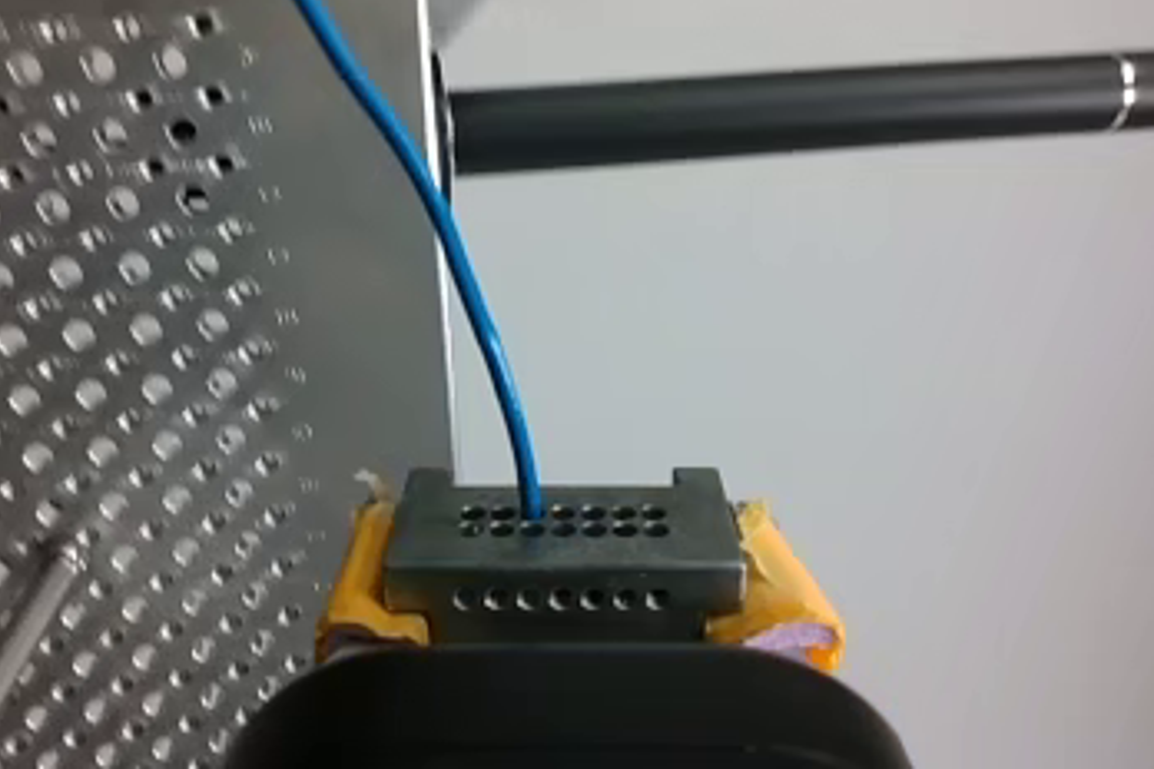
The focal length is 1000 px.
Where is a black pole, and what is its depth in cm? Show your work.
Location: (698, 117)
Edge pixels: (846, 72), (851, 144)
Apparent span = √((851 - 846)² + (144 - 72)²) = 72 px
Actual span ≈ 2.5 cm
Depth = focal length · actual span / apparent span = 1000 · 2.5 / 72 = 34.7 cm
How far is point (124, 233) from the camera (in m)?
0.304
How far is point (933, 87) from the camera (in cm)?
35.8
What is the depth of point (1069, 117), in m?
0.368
